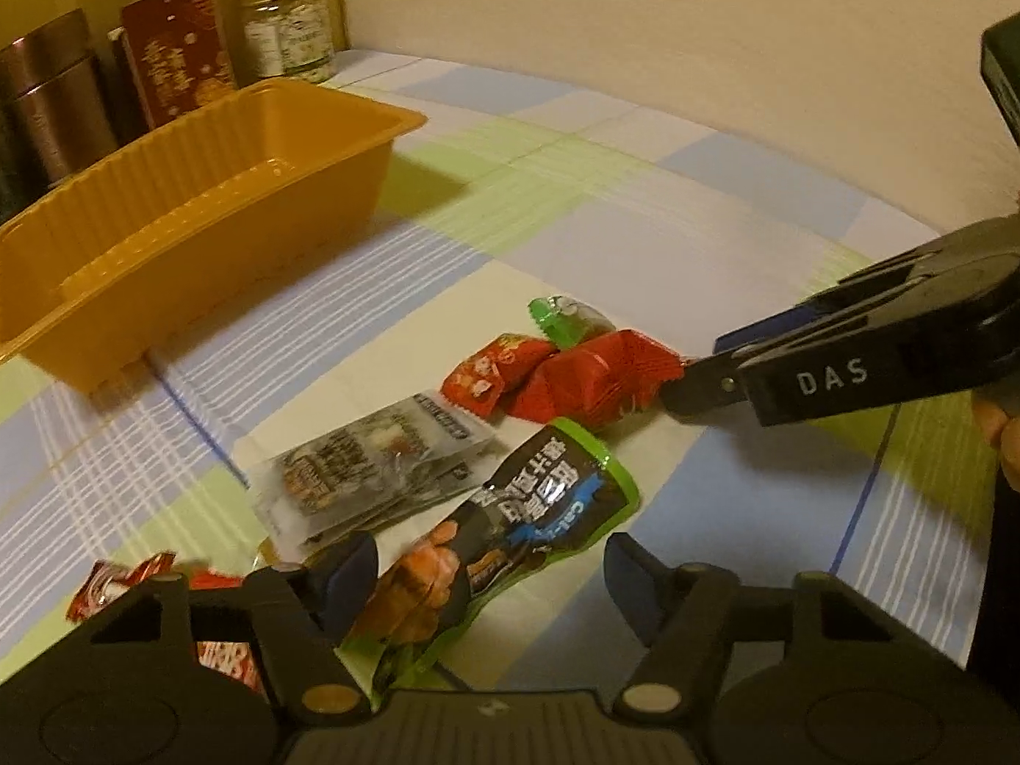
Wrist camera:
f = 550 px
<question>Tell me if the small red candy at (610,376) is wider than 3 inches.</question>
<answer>no</answer>
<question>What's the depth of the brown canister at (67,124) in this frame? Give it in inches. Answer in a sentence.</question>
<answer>Along the camera's viewing axis, the brown canister at (67,124) is 13.2 inches out.</answer>
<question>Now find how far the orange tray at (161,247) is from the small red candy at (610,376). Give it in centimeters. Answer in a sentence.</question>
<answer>The distance from the small red candy at (610,376) to the orange tray at (161,247) is 20.1 centimeters.</answer>
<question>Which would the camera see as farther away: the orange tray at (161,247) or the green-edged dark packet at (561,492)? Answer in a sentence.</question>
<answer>For the orange tray at (161,247) versus the green-edged dark packet at (561,492), the deeper object is the orange tray.</answer>
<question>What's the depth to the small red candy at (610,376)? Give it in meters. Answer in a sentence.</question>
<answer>The distance from the camera to the small red candy at (610,376) is 0.182 meters.</answer>
